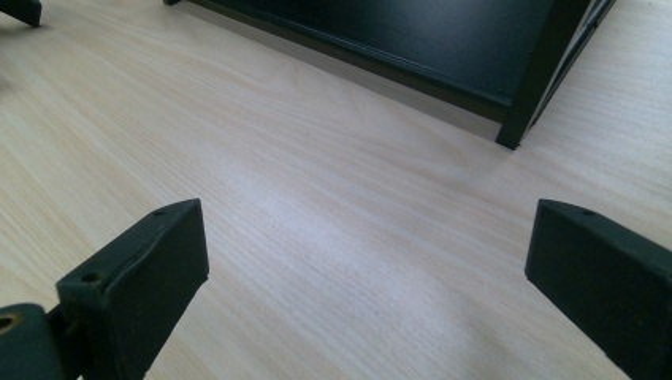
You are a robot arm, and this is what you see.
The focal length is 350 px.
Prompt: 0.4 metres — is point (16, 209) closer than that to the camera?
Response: Yep.

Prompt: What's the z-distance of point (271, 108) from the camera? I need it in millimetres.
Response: That's 198 millimetres.

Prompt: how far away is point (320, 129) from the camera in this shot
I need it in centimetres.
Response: Roughly 18.5 centimetres.

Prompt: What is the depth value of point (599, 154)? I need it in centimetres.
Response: Roughly 16.2 centimetres from the viewpoint.

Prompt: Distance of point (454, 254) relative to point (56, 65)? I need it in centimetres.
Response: They're about 29.0 centimetres apart.

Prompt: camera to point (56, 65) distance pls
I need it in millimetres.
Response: Approximately 242 millimetres.

